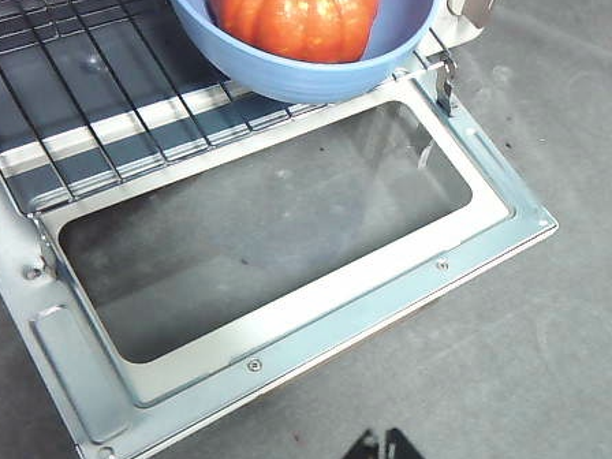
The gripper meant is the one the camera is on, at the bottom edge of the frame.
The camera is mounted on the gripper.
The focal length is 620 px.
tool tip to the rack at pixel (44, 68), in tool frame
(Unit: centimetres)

19 centimetres to the left, 7 centimetres up and 27 centimetres forward to get there.

